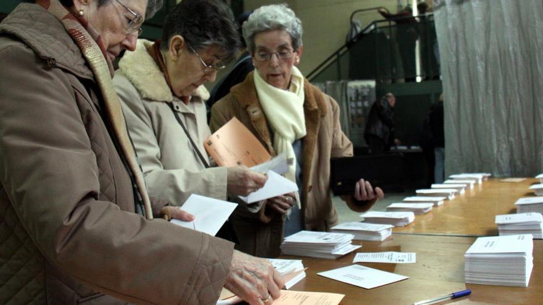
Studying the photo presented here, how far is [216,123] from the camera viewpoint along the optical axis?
103 inches

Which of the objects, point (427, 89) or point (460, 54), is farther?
point (427, 89)

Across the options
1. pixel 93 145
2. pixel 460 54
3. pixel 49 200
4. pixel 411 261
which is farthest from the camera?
pixel 460 54

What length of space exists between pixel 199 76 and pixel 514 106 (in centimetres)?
327

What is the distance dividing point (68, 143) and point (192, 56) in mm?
1112

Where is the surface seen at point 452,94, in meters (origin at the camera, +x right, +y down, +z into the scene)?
(1.64, -0.53, 4.62)

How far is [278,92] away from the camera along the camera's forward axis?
261cm

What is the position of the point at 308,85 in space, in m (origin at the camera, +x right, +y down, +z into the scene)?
(0.20, -0.37, 2.78)

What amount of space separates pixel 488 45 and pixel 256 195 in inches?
129

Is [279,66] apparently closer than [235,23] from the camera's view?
No

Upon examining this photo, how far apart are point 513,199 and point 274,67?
1.60m

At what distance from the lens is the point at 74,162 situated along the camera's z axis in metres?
0.91

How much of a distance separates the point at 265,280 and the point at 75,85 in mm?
569

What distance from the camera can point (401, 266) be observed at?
65.4 inches

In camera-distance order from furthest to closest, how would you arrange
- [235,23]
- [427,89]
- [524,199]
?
1. [427,89]
2. [524,199]
3. [235,23]

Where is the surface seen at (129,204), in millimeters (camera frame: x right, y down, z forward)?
(-313, 114, 1126)

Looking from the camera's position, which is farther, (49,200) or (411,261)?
(411,261)

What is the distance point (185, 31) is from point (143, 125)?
1.31ft

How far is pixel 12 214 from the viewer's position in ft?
3.21

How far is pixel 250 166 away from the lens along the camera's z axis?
7.34ft

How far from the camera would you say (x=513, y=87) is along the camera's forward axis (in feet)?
14.1

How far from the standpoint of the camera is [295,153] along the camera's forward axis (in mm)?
2627

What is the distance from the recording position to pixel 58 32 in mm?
1061
